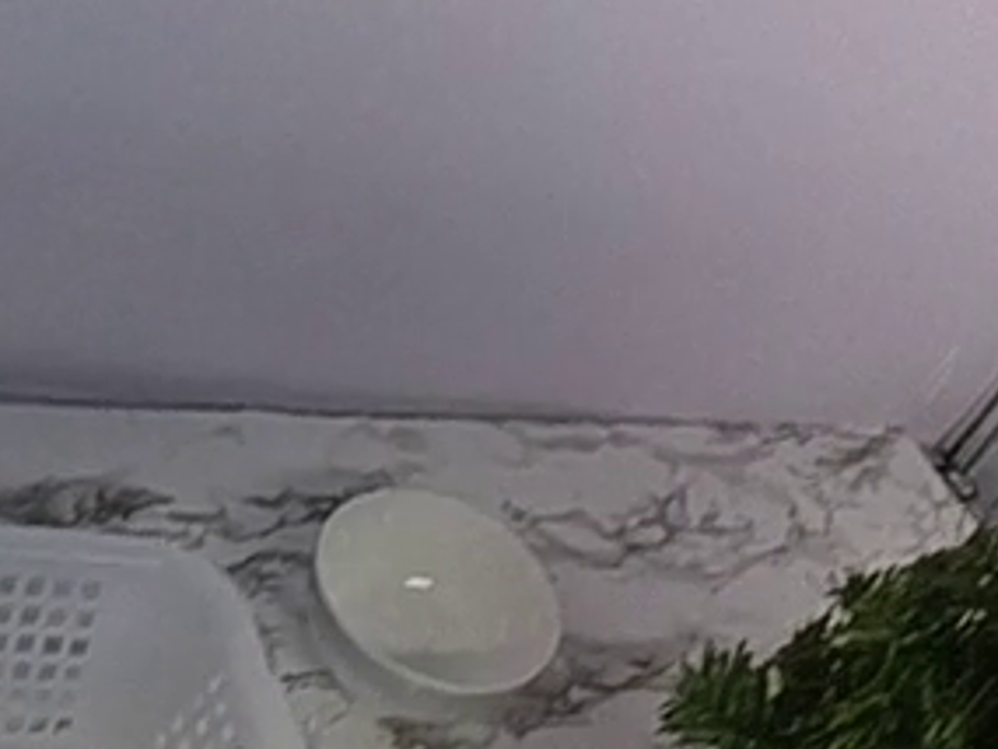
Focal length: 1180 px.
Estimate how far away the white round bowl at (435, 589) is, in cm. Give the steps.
Actual size ≈ 11.9 cm
Edges: (319, 535), (551, 651)
Size in the image = √((551 − 319)² + (651 − 535)²) = 259 px
Distance = focal length × actual size / size in the image = 1180 × 11.9 / 259 = 54.2 cm
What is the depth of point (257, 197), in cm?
59.4
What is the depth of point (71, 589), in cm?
41.4
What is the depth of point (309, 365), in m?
0.683
